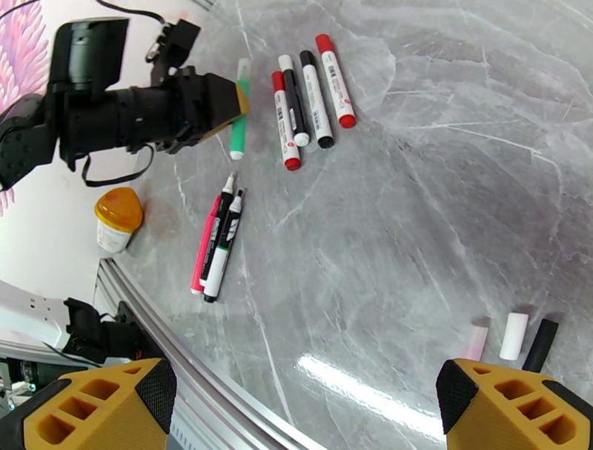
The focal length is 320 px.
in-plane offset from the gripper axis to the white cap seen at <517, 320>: right: 13.7 cm and down: 4.4 cm
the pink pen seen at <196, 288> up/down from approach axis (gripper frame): down: 14.4 cm
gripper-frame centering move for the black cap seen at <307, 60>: right: 0.1 cm and up: 10.6 cm
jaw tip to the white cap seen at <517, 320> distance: 15.5 cm
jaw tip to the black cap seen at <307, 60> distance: 34.0 cm
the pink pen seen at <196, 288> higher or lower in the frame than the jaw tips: higher
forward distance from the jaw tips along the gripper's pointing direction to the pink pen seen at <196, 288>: 22.5 cm
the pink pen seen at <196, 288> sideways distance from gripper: left: 13.2 cm
